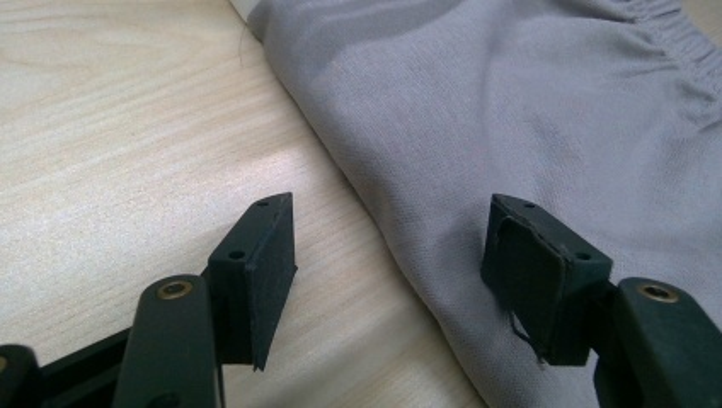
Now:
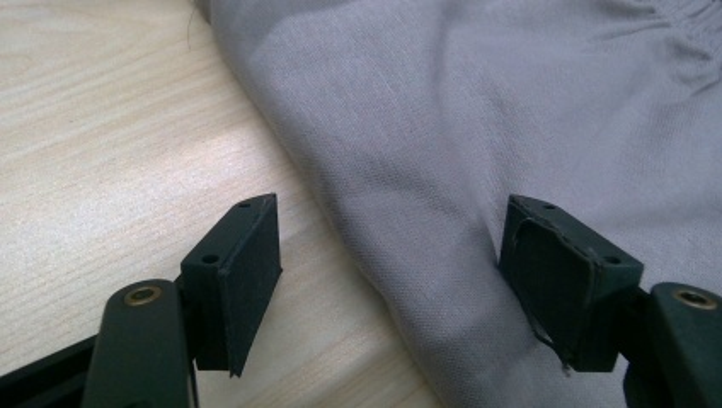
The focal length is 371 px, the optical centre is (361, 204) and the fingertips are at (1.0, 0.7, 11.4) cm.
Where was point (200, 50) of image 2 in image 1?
[252, 68]
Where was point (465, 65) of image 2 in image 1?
[508, 95]
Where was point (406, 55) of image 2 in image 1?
[461, 85]
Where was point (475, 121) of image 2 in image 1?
[521, 147]
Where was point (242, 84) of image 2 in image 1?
[298, 103]
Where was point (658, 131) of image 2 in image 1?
[672, 164]
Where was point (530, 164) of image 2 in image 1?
[568, 188]
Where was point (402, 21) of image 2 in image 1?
[455, 54]
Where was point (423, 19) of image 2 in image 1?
[473, 53]
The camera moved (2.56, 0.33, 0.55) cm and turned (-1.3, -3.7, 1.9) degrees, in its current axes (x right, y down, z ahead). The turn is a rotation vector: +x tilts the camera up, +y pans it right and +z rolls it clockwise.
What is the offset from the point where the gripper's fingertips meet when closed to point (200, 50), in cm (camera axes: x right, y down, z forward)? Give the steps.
In image 1: (252, 68)
Lens distortion: small
Corrected for the turn = (252, 68) rotated by (1.3, 3.7, -1.9) degrees = (272, 64)
Disparity in x = 272 - 200 = 72 px
Pixels from centre = 272 - 361 = -89 px
Depth = (focal length * move right - pixels from centre * move ahead) / disparity = (371 * 2.56 - (-89) * 0.55) / 72 = (949.76 - (-48.95)) / 72 = 998.71 / 72 = 13.9 cm
Right of the camera = (x - centre x) * depth / focal length = (200 - 361) * 13.9 / 371 = -6.0 cm
Down from the camera = (y - centre y) * depth / focal length = (50 - 204) * 13.9 / 371 = -5.8 cm
From the fingertips = (right, down, depth) - fingertips = (-6.0, -5.8, 13.9) - (1.0, 0.7, 11.4) = (-7.0, -6.5, 2.5) cm
Is that point where the fingertips would close? no
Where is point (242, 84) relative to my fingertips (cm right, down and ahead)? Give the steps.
In image 1: (298, 103)
Lens distortion: small
Corrected for the turn = (298, 103) rotated by (1.3, 3.7, -1.9) degrees = (319, 97)
Disparity in x = 319 - 242 = 77 px
Pixels from centre = 319 - 361 = -42 px
Depth = (focal length * move right - pixels from centre * move ahead) / disparity = (371 * 2.56 - (-42) * 0.55) / 77 = (949.76 - (-23.1)) / 77 = 972.86 / 77 = 12.6 cm
Right of the camera = (x - centre x) * depth / focal length = (242 - 361) * 12.6 / 371 = -4.0 cm
Down from the camera = (y - centre y) * depth / focal length = (84 - 204) * 12.6 / 371 = -4.1 cm
From the fingertips = (right, down, depth) - fingertips = (-4.0, -4.1, 12.6) - (1.0, 0.7, 11.4) = (-5.0, -4.8, 1.2) cm
Is that point where the fingertips would close? no
